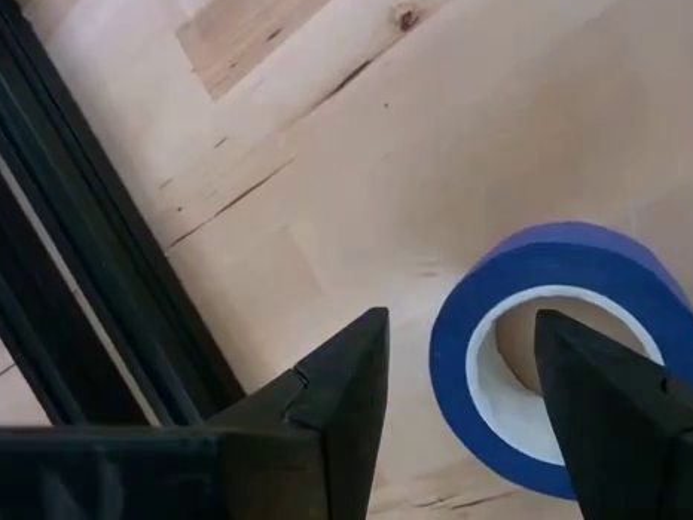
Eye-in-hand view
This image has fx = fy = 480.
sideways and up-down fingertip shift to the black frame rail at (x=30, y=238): left: 6 inches / up: 0 inches
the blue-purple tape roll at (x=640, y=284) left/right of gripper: right
